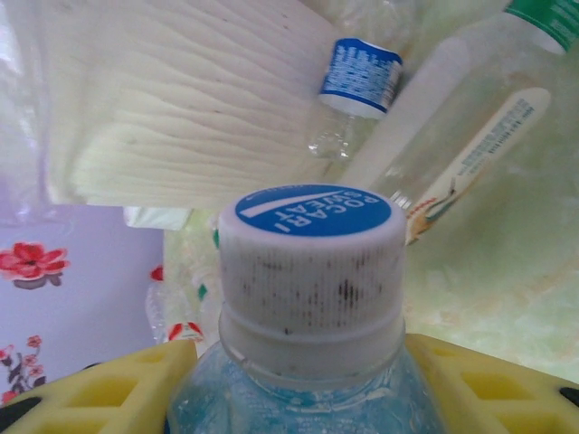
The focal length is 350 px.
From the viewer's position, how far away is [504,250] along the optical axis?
21.4 cm

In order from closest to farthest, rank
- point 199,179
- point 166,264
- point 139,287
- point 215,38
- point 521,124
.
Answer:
1. point 521,124
2. point 215,38
3. point 199,179
4. point 166,264
5. point 139,287

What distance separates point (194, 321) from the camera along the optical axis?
536mm

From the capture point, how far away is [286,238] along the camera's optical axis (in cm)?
6.3

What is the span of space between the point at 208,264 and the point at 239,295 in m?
0.49

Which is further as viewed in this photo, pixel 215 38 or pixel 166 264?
pixel 166 264

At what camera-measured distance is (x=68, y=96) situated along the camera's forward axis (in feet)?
0.64

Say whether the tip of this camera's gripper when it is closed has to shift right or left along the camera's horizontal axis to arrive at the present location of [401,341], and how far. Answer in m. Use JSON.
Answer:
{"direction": "right", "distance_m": 0.023}

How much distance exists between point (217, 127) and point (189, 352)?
0.20m

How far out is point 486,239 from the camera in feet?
0.73

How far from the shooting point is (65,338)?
650 millimetres

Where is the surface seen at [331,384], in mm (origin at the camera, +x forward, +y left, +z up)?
(67, -8, -32)

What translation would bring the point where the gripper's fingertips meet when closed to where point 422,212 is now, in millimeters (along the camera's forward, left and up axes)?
(115, -75, 39)

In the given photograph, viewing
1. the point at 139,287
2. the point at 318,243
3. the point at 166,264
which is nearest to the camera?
the point at 318,243

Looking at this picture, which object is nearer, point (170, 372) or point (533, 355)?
point (170, 372)

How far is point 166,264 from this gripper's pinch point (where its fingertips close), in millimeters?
658

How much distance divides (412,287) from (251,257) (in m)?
0.23

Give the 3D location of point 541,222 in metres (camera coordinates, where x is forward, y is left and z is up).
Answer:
(0.200, -0.143, -0.003)

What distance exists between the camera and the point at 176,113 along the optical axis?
0.24 meters

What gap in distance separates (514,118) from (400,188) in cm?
6.8

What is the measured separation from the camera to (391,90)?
263mm

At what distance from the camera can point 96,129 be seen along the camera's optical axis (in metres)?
0.22

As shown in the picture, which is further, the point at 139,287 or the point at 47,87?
the point at 139,287

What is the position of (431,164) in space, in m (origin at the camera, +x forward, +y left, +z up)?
(0.198, -0.079, 0.030)

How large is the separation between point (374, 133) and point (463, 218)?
83 millimetres

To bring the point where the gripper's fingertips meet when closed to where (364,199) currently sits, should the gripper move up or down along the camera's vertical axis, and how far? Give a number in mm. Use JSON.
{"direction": "up", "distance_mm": 41}

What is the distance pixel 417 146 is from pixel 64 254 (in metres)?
0.70
